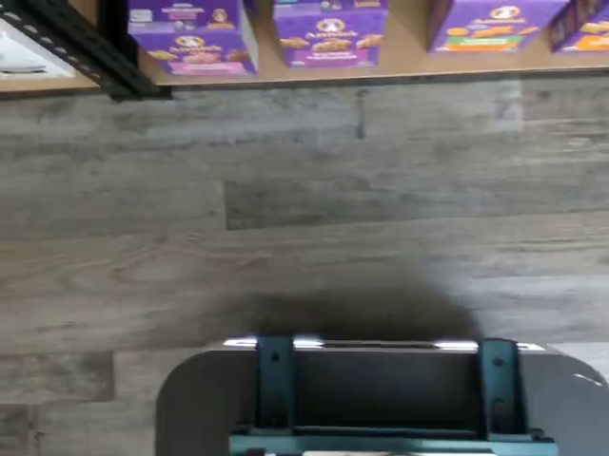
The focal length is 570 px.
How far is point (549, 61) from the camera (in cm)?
89.0
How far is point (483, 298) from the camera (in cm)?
94.3
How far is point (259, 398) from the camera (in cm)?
60.3
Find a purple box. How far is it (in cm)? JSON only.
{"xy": [324, 33], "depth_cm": 75.5}
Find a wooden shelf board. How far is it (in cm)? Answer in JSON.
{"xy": [404, 57], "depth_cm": 89.7}
